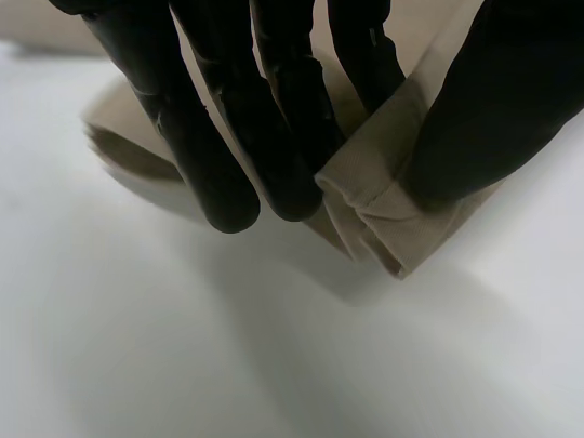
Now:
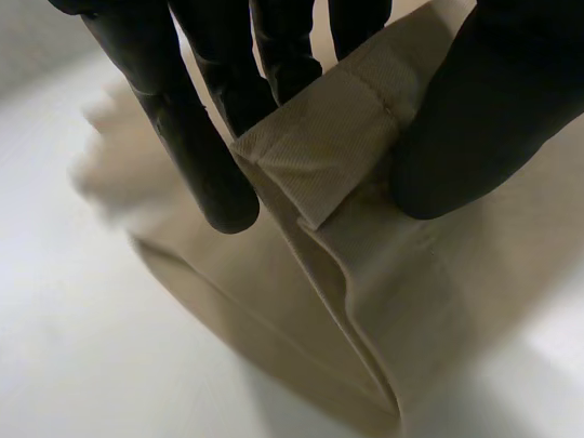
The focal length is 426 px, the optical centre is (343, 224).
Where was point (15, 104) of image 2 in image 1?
out of view
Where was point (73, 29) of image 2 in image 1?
out of view
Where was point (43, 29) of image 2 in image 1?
out of view
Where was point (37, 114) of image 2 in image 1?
out of view
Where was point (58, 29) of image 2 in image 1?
out of view
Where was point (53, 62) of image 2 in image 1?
out of view
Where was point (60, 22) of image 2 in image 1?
out of view
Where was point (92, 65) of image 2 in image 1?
out of view
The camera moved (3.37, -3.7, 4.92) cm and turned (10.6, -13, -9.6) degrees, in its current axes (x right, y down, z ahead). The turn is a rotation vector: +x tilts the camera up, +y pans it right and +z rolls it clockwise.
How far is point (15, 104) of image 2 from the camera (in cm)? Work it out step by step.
In image 1: out of view, so can't triangulate
Depth ≈ 58.4 cm
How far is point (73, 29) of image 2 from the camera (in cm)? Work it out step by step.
In image 1: out of view, so can't triangulate
Depth ≈ 64.0 cm
